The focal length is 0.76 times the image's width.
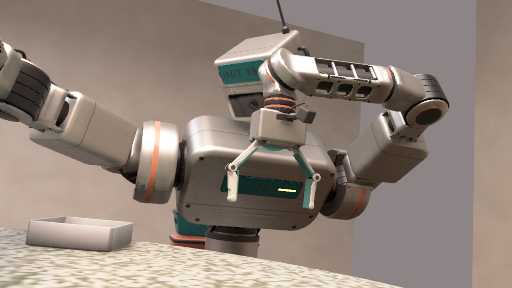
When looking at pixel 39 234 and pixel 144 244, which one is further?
pixel 144 244

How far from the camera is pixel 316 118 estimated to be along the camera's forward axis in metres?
4.34

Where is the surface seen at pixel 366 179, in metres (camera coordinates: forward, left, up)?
(1.058, -0.300, -0.096)

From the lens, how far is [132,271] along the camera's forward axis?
0.48 meters

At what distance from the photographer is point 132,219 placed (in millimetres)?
3584

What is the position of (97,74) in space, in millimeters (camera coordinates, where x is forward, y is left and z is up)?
(3611, 1467, 643)

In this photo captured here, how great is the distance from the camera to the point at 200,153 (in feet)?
2.97

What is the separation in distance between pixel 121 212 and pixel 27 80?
3133 millimetres

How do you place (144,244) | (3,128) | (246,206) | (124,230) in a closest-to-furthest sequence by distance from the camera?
1. (124,230)
2. (144,244)
3. (246,206)
4. (3,128)

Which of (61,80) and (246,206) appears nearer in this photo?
(246,206)

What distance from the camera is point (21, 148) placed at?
334.3cm

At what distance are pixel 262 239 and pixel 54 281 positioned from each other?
3.69 meters

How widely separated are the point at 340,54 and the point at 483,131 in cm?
203.9

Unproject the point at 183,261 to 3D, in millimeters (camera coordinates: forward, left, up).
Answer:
(584, 108, -176)

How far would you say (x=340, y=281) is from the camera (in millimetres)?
544

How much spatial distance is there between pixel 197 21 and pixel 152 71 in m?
0.71

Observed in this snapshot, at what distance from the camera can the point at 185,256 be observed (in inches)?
24.86

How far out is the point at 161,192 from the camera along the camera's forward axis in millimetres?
906

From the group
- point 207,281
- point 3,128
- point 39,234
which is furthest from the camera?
point 3,128

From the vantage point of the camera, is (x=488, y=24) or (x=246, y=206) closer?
(x=246, y=206)

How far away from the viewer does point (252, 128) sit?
75.9cm

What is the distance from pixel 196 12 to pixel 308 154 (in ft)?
11.05

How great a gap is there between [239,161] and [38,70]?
0.37m
